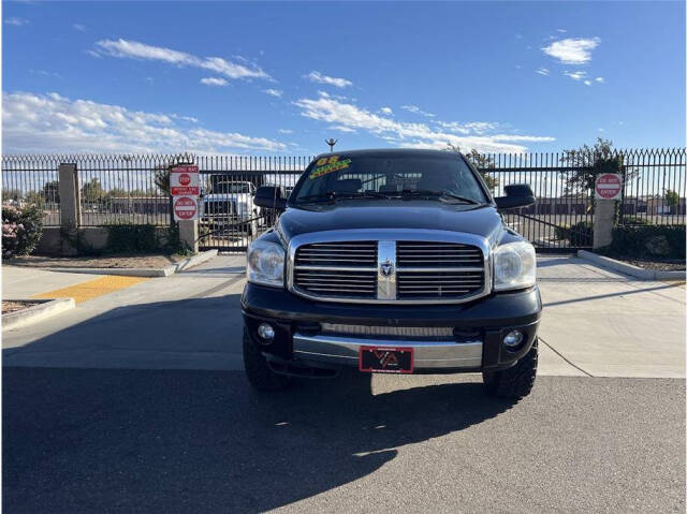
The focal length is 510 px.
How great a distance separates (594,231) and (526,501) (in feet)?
38.7

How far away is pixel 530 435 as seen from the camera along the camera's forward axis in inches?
128

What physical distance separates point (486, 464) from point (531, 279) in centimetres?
116

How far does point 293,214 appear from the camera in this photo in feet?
12.4

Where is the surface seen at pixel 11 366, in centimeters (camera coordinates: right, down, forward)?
(-302, 99, 464)

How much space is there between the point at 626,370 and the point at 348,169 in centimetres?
306

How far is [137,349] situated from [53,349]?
88 centimetres

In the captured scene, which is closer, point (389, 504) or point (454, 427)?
point (389, 504)

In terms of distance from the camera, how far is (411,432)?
130 inches

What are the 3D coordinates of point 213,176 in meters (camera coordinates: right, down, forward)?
(-3.66, -2.26, 14.33)

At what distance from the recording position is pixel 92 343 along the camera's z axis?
538cm

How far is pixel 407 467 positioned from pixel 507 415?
1016 millimetres

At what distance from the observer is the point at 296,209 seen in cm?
395

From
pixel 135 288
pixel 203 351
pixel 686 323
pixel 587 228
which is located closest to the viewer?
pixel 203 351

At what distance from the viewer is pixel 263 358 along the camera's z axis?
362 cm

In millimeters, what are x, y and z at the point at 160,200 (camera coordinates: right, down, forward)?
(-4892, -1521, 13648)

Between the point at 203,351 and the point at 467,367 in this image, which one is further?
the point at 203,351

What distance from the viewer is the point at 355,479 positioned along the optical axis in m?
2.77

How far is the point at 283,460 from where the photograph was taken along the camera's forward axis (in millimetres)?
2955

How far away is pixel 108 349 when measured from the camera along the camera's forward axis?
518cm

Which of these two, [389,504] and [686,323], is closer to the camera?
[389,504]

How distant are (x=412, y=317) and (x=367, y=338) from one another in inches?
11.5

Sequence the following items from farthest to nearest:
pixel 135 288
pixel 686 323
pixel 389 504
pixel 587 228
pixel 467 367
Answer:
pixel 587 228 → pixel 135 288 → pixel 686 323 → pixel 467 367 → pixel 389 504
